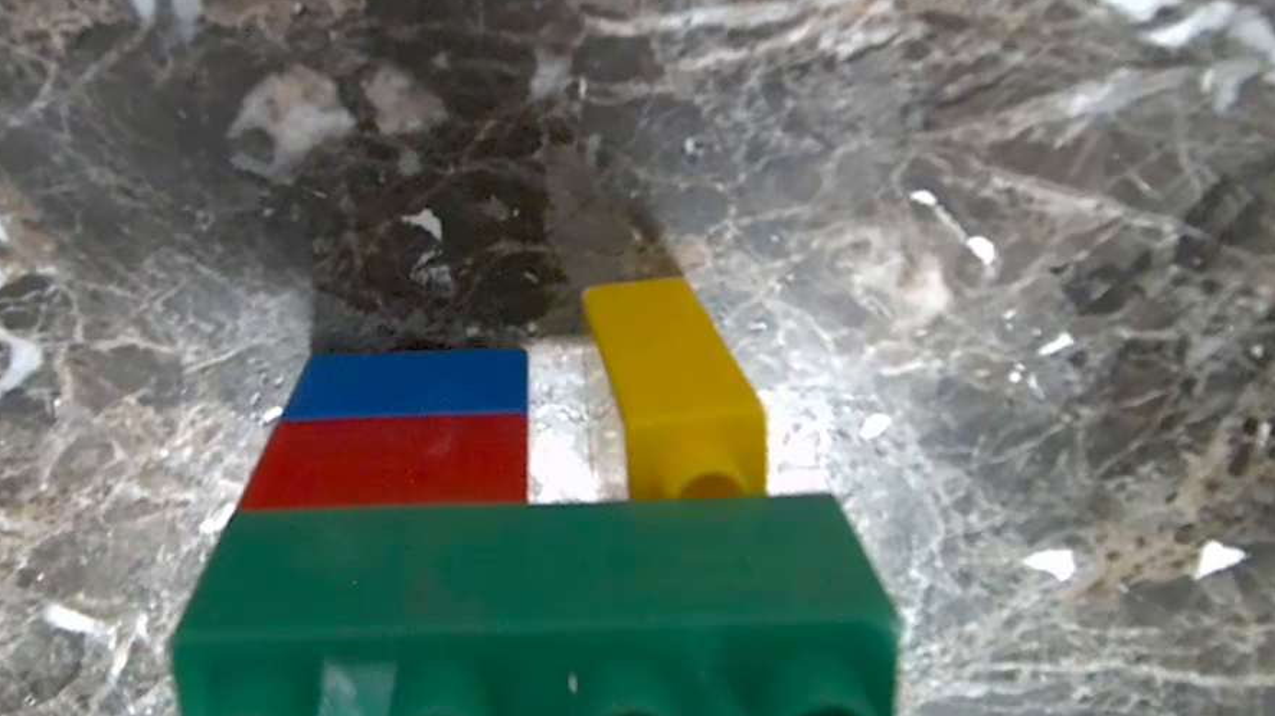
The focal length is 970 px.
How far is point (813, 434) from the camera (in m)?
0.150
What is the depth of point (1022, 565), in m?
0.159
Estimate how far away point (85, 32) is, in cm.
12.6
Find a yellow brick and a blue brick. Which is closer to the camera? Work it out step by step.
Yellow brick: at (692, 415), depth: about 10.9 cm
Blue brick: at (356, 385), depth: about 12.9 cm
Depths: 10.9 < 12.9
Closer: yellow brick
